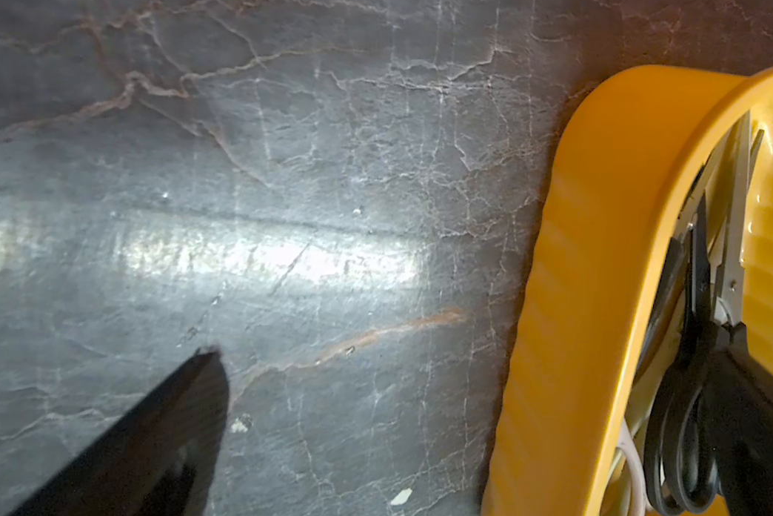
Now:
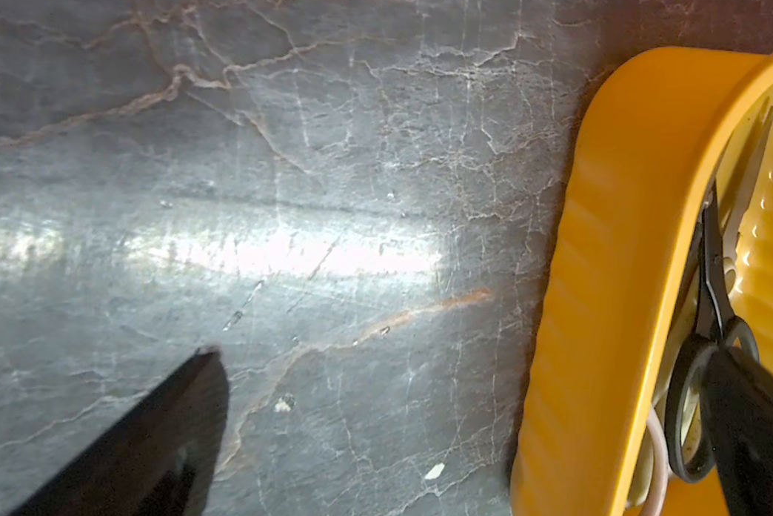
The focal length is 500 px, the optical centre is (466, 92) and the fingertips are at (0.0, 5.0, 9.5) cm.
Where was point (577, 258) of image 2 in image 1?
[549, 280]
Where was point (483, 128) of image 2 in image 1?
[457, 144]
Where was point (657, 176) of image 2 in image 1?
[632, 197]
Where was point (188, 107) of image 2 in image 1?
[141, 115]
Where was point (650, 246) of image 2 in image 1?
[623, 269]
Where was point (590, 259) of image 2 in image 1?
[562, 281]
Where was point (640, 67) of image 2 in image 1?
[619, 85]
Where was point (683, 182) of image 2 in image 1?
[657, 203]
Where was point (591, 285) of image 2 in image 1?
[562, 308]
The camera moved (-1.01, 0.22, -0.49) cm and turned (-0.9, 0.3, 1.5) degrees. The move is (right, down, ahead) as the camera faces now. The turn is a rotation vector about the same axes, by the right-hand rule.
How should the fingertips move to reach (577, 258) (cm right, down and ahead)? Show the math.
In image 1: (549, 280)
Lens distortion: small
Corrected for the turn = (549, 280) rotated by (0.9, -0.3, -1.5) degrees = (551, 269)
Parallax in x = 551 − 577 = -26 px
Pixels from centre = 551 − 466 = 85 px
Depth = (focal length × move right − pixels from centre × move ahead) ÷ parallax = (500 × (-1.01) − 85 × (-0.49)) ÷ (-26) = (-505 − (-41.65)) ÷ (-26) = -463.35 ÷ (-26) = 17.8 cm
Right of the camera ≈ 4.0 cm
Down from the camera ≈ 5.5 cm
From the fingertips = (right, down, depth) − fingertips = (4.0, 5.5, 17.8) − (0.0, 5.0, 9.5) = (4.0, 0.5, 8.3) cm
Between the fingers? no
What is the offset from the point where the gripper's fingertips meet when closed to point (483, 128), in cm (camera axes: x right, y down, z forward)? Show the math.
In image 1: (457, 144)
Lens distortion: small
Corrected for the turn = (457, 144) rotated by (0.9, -0.3, -1.5) degrees = (456, 136)
Parallax in x = 456 − 483 = -27 px
Pixels from centre = 456 − 466 = -10 px
Depth = (focal length × move right − pixels from centre × move ahead) ÷ parallax = (500 × (-1.01) − (-10) × (-0.49)) ÷ (-27) = (-505 − 4.9) ÷ (-27) = -509.9 ÷ (-27) = 18.9 cm
Right of the camera = (x − centre x) × depth ÷ focal length = (483 − 466) × 18.9 ÷ 500 = 0.6 cm
Down from the camera = (y − centre y) × depth ÷ focal length = (128 − 92) × 18.9 ÷ 500 = 1.4 cm
From the fingertips = (right, down, depth) − fingertips = (0.6, 1.4, 18.9) − (0.0, 5.0, 9.5) = (0.6, -3.6, 9.4) cm
Between the fingers? no
